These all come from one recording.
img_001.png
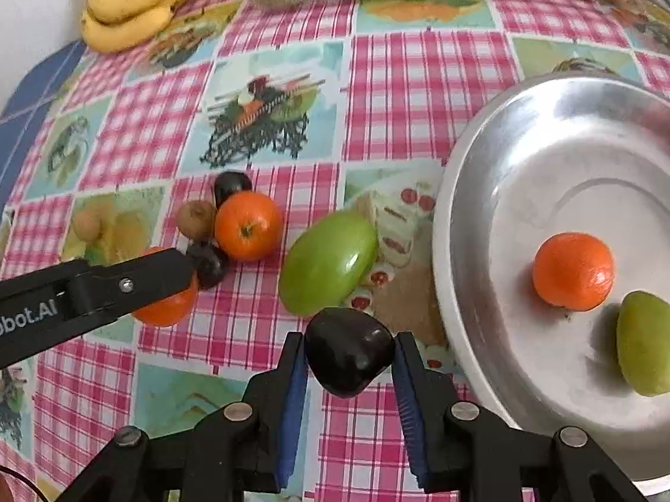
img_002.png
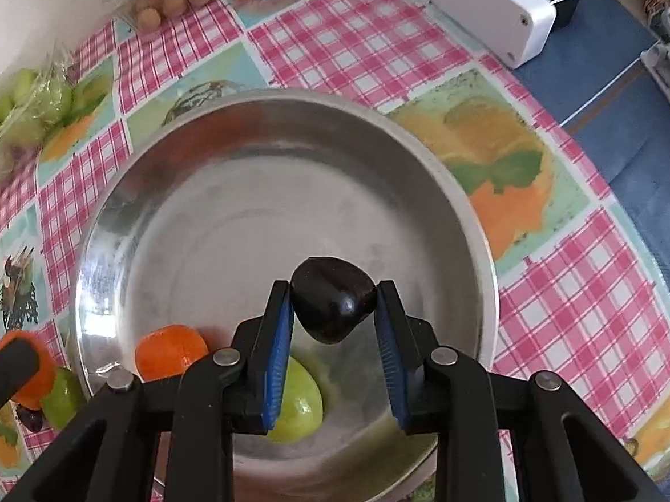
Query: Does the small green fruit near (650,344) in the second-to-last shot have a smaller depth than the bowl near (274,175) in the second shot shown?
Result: Yep.
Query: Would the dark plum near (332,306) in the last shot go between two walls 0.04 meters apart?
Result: Yep.
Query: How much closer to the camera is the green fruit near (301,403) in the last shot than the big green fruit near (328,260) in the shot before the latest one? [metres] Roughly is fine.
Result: 0.03 meters.
